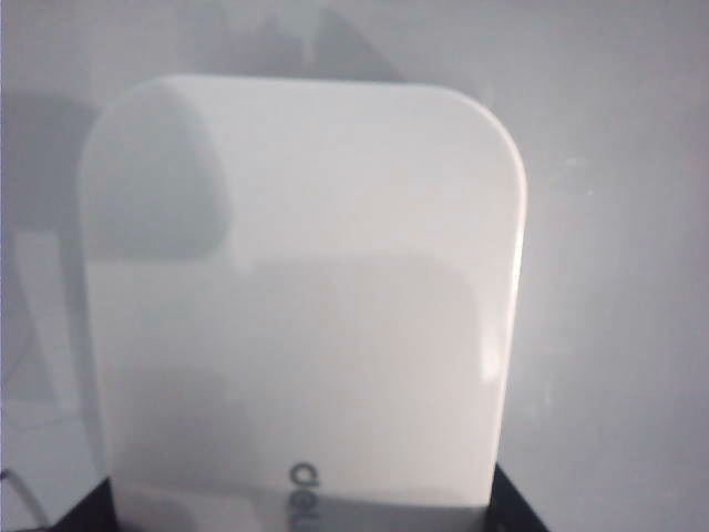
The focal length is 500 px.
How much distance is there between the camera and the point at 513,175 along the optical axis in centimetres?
6.6

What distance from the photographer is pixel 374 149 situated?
0.214 feet

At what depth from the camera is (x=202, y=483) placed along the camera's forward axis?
0.074 meters

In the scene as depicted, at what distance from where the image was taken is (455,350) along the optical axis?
0.071m

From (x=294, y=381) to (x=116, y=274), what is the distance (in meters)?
0.028

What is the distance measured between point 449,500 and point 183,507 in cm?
4.0

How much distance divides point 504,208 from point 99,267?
0.054 m

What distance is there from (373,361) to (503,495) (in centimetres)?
3.2

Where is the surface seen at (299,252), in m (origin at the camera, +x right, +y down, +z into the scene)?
(-0.008, -0.002, 0.067)

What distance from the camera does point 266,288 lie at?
0.224ft

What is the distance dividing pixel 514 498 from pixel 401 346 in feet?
0.105

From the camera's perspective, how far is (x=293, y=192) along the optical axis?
0.066m

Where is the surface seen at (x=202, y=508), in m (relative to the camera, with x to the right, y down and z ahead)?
(-0.024, 0.036, 0.075)

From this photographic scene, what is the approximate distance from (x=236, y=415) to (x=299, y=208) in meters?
0.031

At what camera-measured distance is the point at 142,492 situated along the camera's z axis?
0.074 m

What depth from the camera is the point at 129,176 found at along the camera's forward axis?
6.4 cm

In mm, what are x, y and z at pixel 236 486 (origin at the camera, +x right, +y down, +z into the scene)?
(-18, 33, 75)

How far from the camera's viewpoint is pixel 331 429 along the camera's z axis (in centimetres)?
7.4
